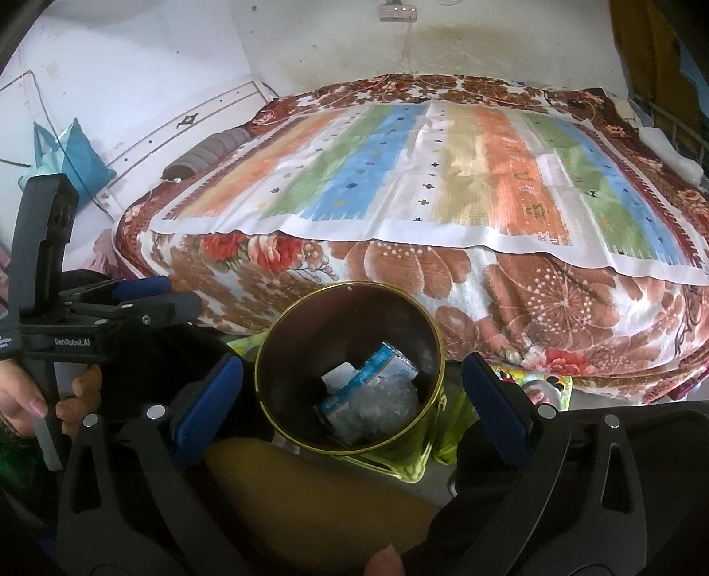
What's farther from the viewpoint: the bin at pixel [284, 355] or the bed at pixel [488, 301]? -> The bin is more distant.
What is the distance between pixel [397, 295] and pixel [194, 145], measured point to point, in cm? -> roughly 127.7 cm
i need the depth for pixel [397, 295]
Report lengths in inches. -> It's 14.6 in away.
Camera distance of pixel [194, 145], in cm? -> Roughly 105.4 cm from the viewpoint.
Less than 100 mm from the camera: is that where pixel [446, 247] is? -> nope
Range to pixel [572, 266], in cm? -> The camera is 26.7 cm from pixel [572, 266].
